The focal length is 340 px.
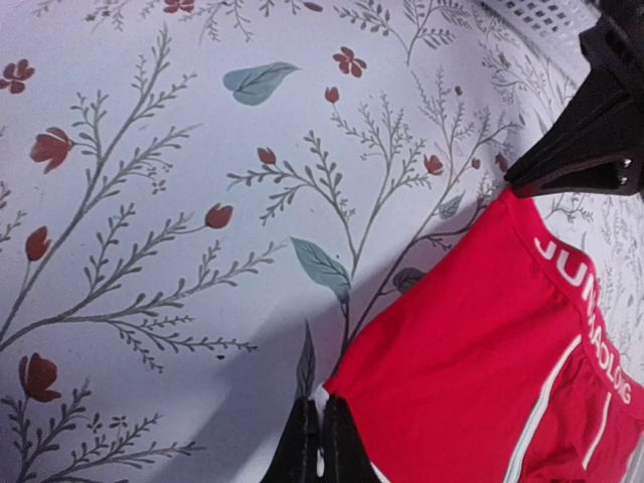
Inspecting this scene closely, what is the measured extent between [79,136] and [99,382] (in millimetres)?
80

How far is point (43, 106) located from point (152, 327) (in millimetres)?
88

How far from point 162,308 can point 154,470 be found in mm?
54

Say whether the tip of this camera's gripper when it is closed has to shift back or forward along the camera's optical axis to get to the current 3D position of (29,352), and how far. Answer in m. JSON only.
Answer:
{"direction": "back", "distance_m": 0.019}

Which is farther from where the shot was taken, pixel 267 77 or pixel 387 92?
pixel 387 92

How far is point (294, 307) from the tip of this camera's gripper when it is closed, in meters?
0.035

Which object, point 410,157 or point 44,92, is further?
point 410,157

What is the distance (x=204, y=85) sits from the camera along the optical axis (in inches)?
4.47

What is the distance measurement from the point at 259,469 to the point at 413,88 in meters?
0.174

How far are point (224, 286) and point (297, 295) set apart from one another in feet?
0.079

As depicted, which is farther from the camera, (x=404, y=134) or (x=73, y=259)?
(x=404, y=134)

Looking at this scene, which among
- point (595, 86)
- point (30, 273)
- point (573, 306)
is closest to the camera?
point (30, 273)

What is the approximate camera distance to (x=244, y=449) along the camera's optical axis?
0.095 metres

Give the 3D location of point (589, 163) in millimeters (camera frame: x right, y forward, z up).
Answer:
(124, 122, 34)

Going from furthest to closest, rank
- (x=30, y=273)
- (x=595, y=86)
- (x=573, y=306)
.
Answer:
(x=573, y=306), (x=595, y=86), (x=30, y=273)

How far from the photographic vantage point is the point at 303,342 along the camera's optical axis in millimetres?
110

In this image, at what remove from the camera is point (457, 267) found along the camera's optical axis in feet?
0.446

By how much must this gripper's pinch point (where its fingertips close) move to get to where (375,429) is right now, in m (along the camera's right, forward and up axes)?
(0.020, 0.014, -0.016)

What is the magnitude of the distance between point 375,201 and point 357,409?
0.077m

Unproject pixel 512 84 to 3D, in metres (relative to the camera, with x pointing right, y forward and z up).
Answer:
(0.135, 0.198, 0.107)

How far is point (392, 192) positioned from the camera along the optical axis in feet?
0.444

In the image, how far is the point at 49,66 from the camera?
91mm

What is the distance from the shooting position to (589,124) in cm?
11.8

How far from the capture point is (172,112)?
0.352 ft

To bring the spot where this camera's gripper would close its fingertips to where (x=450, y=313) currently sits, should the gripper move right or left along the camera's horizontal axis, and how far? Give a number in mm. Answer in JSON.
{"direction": "right", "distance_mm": 52}

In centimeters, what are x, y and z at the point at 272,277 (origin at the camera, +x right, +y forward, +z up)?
(-1.5, 11.0, -1.3)

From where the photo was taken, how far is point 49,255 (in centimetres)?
8.4
